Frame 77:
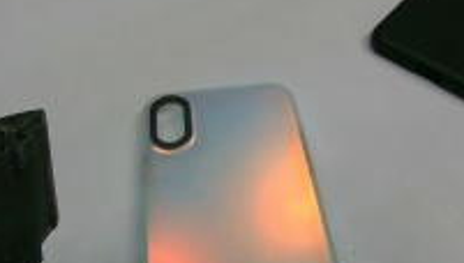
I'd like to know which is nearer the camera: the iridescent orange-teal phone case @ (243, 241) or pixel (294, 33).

iridescent orange-teal phone case @ (243, 241)

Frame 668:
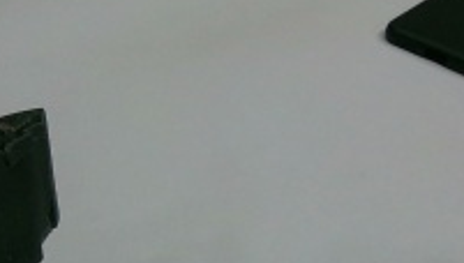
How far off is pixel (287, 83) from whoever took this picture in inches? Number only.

10.9

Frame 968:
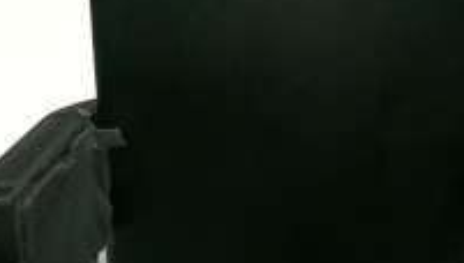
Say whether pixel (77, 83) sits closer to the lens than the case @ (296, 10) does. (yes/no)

No

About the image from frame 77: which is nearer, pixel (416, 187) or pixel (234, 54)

pixel (416, 187)

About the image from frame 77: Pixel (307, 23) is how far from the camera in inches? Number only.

11.5

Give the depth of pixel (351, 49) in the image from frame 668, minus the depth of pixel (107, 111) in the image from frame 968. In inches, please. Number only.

8.5

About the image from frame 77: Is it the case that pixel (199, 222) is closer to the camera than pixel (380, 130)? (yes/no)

Yes

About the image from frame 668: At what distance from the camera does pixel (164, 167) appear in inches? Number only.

9.0

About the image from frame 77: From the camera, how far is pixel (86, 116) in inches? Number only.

9.8

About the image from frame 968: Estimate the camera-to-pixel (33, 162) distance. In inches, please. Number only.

3.0

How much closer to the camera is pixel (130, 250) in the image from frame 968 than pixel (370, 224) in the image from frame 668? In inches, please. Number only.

4.2

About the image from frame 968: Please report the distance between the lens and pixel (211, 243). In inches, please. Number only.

3.7

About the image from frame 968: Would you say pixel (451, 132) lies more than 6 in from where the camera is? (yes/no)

No

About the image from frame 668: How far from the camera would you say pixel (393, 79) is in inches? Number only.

11.1

